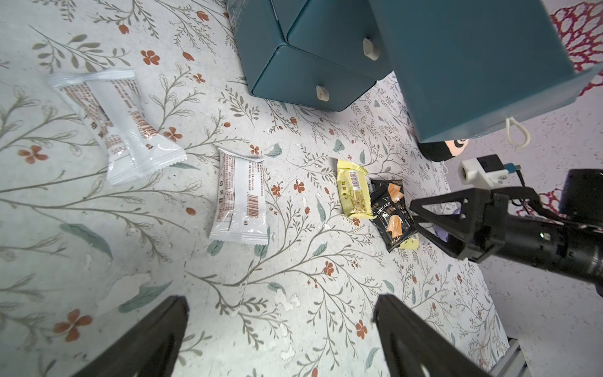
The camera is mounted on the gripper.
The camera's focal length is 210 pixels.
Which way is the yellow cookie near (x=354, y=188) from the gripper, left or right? right
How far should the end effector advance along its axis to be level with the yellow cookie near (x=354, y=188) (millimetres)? 199mm
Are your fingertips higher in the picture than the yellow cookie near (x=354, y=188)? no
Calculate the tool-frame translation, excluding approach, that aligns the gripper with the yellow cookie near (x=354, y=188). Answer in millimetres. 94mm to the right, 47mm down
